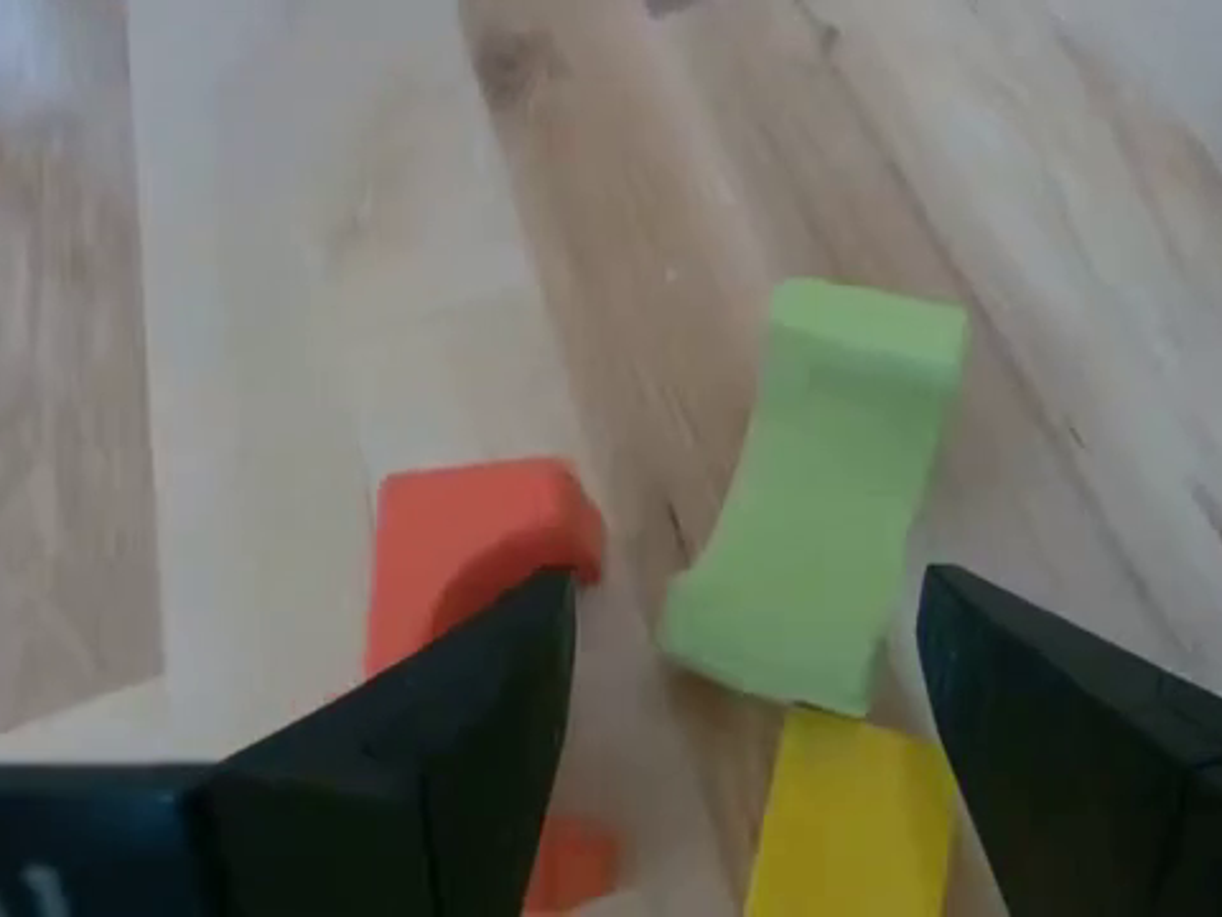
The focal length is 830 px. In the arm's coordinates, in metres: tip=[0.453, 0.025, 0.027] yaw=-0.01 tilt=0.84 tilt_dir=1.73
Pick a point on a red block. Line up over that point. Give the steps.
Red block: pixel (474, 561)
Spot straight below the gripper: (757, 614)
Offset right in the picture ≈ -0.039 m
Offset up in the picture ≈ 0.008 m
Picture right, in the arm's axes = (cos(yaw), sin(yaw)) = (cos(-0.01), sin(-0.01)) = (1.000, -0.010)
Picture up, in the arm's axes = (-sin(yaw), cos(yaw)) = (0.010, 1.000)
Move = offset right * picture right + offset up * picture up = -0.039 * (1.000, -0.010) + 0.008 * (0.010, 1.000) = (-0.039, 0.008) m
New position = tip + move = (0.453, 0.025) + (-0.039, 0.008) = (0.414, 0.033) m
Distance to move = sqrt((-0.039)^2 + 0.008^2) = 0.040 m
Lined up before the move (within 0.02 m)? 0.040 >= 0.02, so no
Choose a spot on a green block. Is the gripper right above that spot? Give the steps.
Green block: pixel (821, 490)
Spot straight below the gripper: (757, 614)
Offset right in the picture ≈ 0.010 m
Offset up in the picture ≈ 0.019 m
Picture right, in the arm's axes = (cos(yaw), sin(yaw)) = (cos(-0.01), sin(-0.01)) = (1.000, -0.010)
Picture up, in the arm's axes = (-sin(yaw), cos(yaw)) = (0.010, 1.000)
Move = offset right * picture right + offset up * picture up = 0.010 * (1.000, -0.010) + 0.019 * (0.010, 1.000) = (0.010, 0.019) m
New position = tip + move = (0.453, 0.025) + (0.010, 0.019) = (0.463, 0.044) m
Distance to move = sqrt(0.010^2 + 0.019^2) = 0.021 m
Lined up (within 0.02 m)? 0.021 >= 0.02, so no
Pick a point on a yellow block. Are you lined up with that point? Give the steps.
Yellow block: pixel (854, 811)
Spot straight below the gripper: (757, 614)
Offset right in the picture ≈ 0.011 m
Offset up in the picture ≈ -0.025 m
Picture right, in the arm's axes = (cos(yaw), sin(yaw)) = (cos(-0.01), sin(-0.01)) = (1.000, -0.010)
Picture up, in the arm's axes = (-sin(yaw), cos(yaw)) = (0.010, 1.000)
Move = offset right * picture right + offset up * picture up = 0.011 * (1.000, -0.010) + (-0.025) * (0.010, 1.000) = (0.011, -0.025) m
New position = tip + move = (0.453, 0.025) + (0.011, -0.025) = (0.464, 0.000) m
Distance to move = sqrt(0.011^2 + (-0.025)^2) = 0.027 m
Lined up (within 0.02 m)? 0.027 >= 0.02, so no
